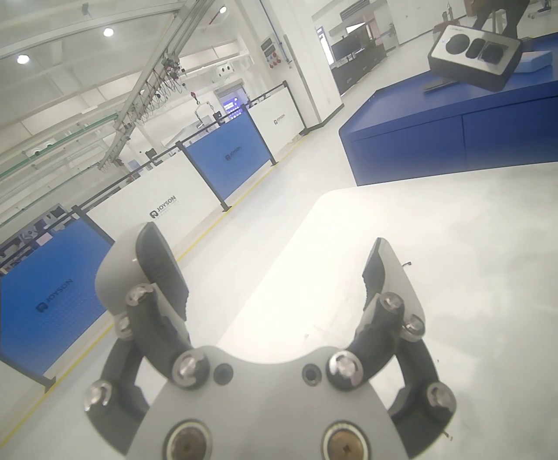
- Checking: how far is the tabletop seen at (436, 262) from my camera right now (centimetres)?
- 34.4cm
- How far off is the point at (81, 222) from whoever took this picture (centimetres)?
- 213.9cm
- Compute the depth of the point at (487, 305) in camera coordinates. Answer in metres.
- 0.259m
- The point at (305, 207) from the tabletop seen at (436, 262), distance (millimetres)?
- 1781mm
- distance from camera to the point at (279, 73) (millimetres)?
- 4032mm
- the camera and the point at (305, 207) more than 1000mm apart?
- yes
